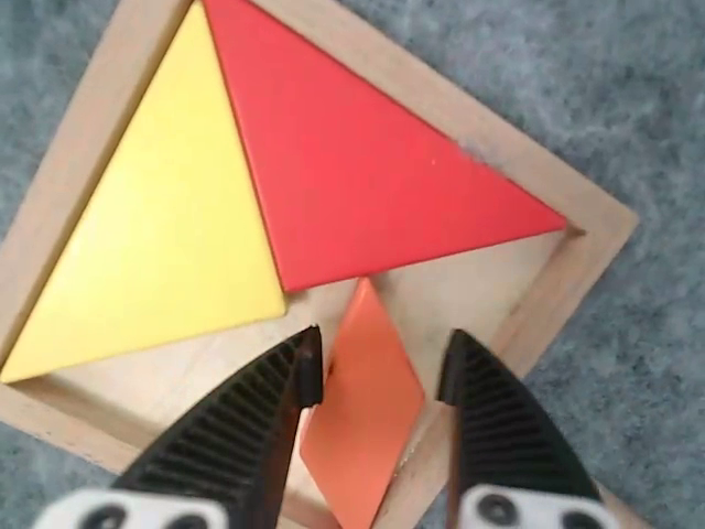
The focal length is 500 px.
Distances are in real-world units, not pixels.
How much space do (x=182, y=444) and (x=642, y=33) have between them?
13.3 cm

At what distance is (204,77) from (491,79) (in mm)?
65

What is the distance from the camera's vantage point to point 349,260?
0.116 metres

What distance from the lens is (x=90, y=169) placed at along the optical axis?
0.109m

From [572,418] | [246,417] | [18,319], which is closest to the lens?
[246,417]

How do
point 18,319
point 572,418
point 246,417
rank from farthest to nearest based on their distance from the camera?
1. point 572,418
2. point 18,319
3. point 246,417

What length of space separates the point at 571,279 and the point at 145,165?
10.4 cm

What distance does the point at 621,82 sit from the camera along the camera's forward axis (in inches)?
4.72

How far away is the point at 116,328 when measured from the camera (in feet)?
0.386

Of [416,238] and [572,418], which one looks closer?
[416,238]

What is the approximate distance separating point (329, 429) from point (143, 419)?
4.8 cm

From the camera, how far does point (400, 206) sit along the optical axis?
4.51 inches

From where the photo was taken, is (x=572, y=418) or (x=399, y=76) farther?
(x=572, y=418)

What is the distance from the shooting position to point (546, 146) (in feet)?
0.400

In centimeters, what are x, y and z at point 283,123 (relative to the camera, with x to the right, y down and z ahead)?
(-1.4, -3.0, 11.0)

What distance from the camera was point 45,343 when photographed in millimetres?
118

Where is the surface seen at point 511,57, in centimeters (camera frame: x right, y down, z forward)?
(3.8, -4.7, 11.7)

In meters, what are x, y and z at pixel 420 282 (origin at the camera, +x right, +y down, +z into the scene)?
(0.019, 0.006, 0.128)

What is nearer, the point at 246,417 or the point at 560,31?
the point at 246,417

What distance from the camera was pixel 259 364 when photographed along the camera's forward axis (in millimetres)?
106

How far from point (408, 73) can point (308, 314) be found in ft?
0.201

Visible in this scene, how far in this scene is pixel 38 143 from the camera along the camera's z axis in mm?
114

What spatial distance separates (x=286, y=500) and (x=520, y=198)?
0.324 ft
